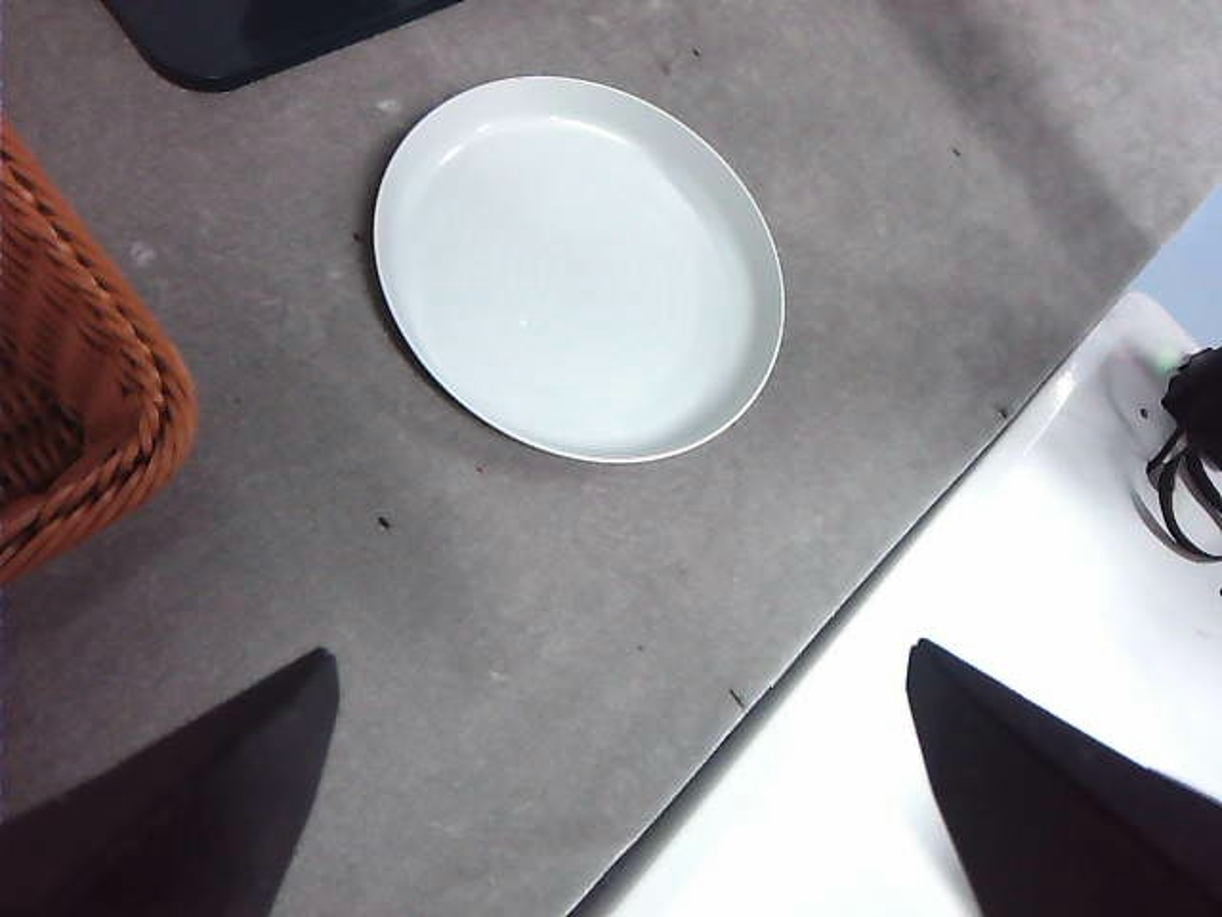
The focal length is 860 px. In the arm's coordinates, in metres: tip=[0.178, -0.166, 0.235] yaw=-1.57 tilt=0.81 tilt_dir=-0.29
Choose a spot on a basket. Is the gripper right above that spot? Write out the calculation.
Basket: pixel (67, 383)
Going straight down, the gripper lands at: (455, 774)
Offset right in the image ≈ -0.139 m
Offset up in the image ≈ 0.117 m
Image right, in the arm's axes = (cos(yaw), sin(yaw)) = (cos(-1.57), sin(-1.57)) = (0.001, -1.000)
Image up, in the arm's axes = (-sin(yaw), cos(yaw)) = (1.000, 0.001)
Move = offset right · image right + offset up · image up = -0.139 · (0.001, -1.000) + 0.117 · (1.000, 0.001) = (0.117, 0.139) m
New position = tip + move = (0.178, -0.166) + (0.117, 0.139) = (0.295, -0.027) m
Length of the move = √(0.117² + 0.139²) = 0.182 m
Lined up (within 0.02 m)? 0.182 ≥ 0.02, so no
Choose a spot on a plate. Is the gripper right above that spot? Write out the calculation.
Plate: pixel (577, 270)
Going straight down, the gripper lands at: (455, 774)
Offset right in the image ≈ 0.038 m
Offset up in the image ≈ 0.215 m
Image right, in the arm's axes = (cos(yaw), sin(yaw)) = (cos(-1.57), sin(-1.57)) = (0.001, -1.000)
Image up, in the arm's axes = (-sin(yaw), cos(yaw)) = (1.000, 0.001)
Move = offset right · image right + offset up · image up = 0.038 · (0.001, -1.000) + 0.215 · (1.000, 0.001) = (0.215, -0.038) m
New position = tip + move = (0.178, -0.166) + (0.215, -0.038) = (0.393, -0.204) m
Length of the move = √(0.215² + (-0.038)²) = 0.218 m
Lined up (within 0.02 m)? 0.218 ≥ 0.02, so no
